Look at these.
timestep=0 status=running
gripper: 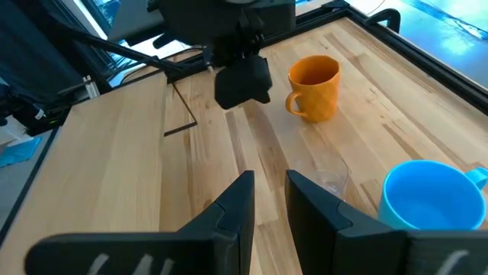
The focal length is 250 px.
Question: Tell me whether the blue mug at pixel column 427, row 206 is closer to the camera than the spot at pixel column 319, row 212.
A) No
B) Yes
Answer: A

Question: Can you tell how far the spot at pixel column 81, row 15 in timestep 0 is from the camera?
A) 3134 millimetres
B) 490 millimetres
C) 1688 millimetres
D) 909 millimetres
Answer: A

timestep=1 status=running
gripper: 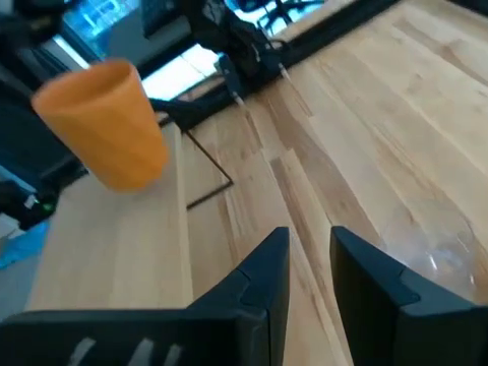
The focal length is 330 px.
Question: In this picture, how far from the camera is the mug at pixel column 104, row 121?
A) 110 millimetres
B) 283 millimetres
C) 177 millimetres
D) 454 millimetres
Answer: B

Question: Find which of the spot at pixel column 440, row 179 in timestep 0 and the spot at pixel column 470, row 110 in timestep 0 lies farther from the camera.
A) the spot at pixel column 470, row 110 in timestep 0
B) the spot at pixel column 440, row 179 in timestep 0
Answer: A

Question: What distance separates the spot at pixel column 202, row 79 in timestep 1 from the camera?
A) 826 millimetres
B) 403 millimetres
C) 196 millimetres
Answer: A

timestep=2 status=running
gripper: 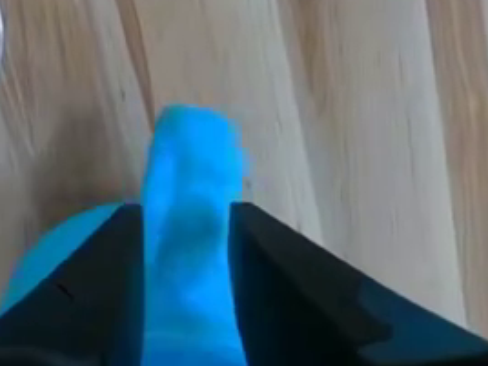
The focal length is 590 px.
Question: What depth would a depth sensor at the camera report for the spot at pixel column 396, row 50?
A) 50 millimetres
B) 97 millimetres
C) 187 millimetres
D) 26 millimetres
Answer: C

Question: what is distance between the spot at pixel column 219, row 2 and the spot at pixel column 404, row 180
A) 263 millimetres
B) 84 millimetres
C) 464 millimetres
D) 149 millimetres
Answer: B

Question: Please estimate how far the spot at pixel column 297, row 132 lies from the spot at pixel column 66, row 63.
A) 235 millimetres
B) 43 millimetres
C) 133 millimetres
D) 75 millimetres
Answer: D

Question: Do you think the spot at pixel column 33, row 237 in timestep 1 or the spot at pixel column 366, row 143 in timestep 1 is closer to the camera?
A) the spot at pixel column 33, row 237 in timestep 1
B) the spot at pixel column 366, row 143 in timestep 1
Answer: B

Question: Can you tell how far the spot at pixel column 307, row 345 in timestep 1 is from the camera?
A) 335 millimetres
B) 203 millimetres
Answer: A

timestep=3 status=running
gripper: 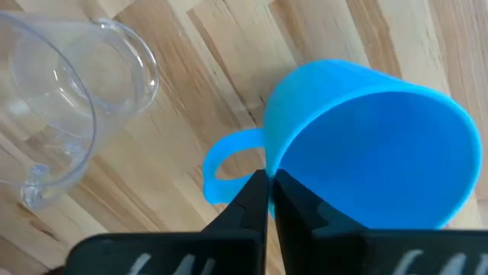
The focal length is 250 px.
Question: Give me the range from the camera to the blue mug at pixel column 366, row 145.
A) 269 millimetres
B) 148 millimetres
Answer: B

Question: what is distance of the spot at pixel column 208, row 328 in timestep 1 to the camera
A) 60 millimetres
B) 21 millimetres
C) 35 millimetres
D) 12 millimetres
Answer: C

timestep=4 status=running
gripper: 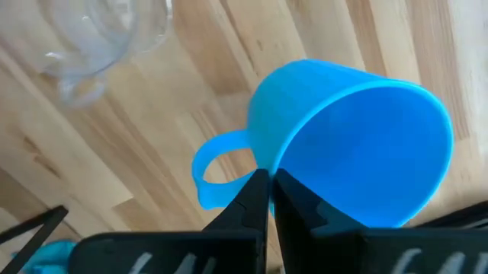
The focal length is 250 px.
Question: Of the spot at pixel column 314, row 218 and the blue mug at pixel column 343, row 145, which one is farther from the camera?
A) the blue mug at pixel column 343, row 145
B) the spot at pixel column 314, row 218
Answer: A

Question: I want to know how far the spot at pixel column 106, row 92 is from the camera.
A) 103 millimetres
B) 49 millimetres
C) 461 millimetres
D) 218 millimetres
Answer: D

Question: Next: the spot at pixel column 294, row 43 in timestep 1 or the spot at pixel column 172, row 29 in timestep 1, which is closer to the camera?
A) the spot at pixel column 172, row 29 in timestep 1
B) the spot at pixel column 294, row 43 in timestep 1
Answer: B

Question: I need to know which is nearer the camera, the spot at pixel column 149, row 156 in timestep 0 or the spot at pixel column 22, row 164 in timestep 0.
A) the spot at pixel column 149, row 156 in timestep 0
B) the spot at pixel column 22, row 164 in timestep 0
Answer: A

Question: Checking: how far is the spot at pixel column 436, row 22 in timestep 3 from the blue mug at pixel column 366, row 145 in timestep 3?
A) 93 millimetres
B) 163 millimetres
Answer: A

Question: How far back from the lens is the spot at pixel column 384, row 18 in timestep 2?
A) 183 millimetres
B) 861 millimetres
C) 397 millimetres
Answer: A

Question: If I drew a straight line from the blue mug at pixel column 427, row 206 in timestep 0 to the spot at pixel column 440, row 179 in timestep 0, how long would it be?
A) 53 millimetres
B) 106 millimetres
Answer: A

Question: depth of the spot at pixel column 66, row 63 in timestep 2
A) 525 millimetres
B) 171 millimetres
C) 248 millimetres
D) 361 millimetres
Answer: B

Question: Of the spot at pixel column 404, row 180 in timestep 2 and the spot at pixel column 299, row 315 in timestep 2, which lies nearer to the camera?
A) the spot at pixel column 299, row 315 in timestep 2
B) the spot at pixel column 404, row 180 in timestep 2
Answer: A

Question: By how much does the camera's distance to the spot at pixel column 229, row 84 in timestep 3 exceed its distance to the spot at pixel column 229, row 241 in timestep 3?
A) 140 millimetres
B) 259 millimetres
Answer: A

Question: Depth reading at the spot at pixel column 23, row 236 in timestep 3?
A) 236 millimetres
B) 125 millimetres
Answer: A

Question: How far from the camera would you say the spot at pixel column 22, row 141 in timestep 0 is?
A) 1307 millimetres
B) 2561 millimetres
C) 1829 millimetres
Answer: B

